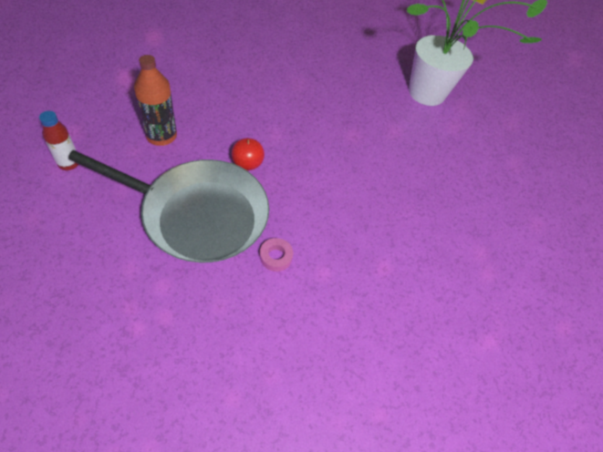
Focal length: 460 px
### the camera and the spot at <174, 72> less than 300 centimeters apart? Format: JSON
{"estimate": true}

### the depth at the pan at <197, 207>? Report lengths in cm. Format: JSON
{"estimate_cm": 91.0}

### Please compute the straight-line distance between the spot at <153, 134> and the bottle at <155, 103>. Report lengths in cm. Format: JSON
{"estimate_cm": 8.9}

### Is the spot at <455, 48> more remote from the camera than the bottle at <155, 103>? Format: JSON
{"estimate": true}

### How far is the pan at <197, 207> away from the spot at <181, 156>? Report lengths in cm. Format: JSON
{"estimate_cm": 14.5}

### Roughly how far is the spot at <410, 277> from the spot at <455, 48> in the actual scene? Report lengths in cm. Format: JSON
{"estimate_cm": 59.2}

